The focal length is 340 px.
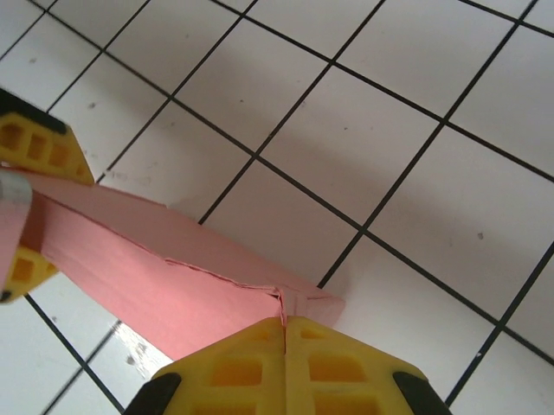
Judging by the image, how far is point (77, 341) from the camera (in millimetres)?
253

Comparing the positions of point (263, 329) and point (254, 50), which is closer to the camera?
point (263, 329)

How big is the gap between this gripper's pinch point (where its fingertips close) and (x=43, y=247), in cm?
12.1

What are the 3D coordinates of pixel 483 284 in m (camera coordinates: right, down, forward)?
(0.130, 0.046, 0.213)

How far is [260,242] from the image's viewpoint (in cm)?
24.8

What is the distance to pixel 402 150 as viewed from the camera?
24.7cm

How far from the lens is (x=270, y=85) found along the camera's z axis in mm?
283

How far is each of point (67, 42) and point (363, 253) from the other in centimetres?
35.4

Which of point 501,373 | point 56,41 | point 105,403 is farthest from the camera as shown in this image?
point 56,41

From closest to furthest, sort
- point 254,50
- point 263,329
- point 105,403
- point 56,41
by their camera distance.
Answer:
1. point 263,329
2. point 105,403
3. point 254,50
4. point 56,41

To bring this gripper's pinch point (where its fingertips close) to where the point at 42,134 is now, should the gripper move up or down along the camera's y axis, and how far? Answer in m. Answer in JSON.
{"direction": "up", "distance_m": 0.067}

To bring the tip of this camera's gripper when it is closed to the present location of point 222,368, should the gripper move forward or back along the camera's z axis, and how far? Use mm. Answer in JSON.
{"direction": "back", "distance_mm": 22}

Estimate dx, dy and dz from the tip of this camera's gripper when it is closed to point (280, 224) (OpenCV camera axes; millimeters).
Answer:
(1, -25, 156)

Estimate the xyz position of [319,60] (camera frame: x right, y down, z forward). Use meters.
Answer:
(0.035, -0.124, 0.280)

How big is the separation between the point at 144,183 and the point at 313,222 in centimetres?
14.2

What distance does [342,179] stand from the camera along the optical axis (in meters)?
0.249

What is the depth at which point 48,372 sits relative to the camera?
25.0 centimetres

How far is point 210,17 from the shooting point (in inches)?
12.41

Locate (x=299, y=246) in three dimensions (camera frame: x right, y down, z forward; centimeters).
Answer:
(1.6, 2.5, 24.2)

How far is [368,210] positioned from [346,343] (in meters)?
0.175

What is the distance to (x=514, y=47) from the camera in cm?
25.2

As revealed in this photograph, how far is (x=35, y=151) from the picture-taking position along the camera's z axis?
14.6 centimetres

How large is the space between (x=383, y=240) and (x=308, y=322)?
16.1 centimetres

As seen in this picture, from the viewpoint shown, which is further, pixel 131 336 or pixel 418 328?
pixel 131 336

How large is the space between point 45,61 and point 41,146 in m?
0.264

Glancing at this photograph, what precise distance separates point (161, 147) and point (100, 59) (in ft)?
0.411

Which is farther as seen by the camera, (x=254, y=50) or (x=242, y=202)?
(x=254, y=50)
